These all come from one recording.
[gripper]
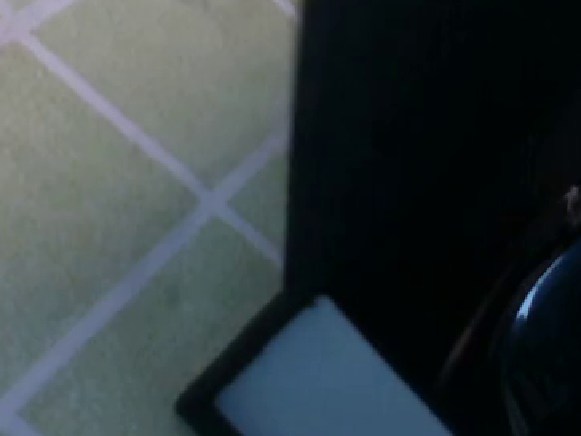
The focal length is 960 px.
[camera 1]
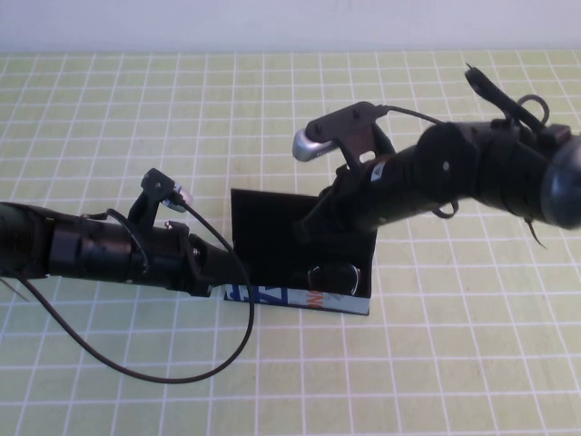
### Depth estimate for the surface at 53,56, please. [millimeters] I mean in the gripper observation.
152

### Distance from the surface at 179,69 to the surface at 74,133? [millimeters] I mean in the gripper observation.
25

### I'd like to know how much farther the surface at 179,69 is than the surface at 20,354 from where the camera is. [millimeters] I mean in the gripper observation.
38

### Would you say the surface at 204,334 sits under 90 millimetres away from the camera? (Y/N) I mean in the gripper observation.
N

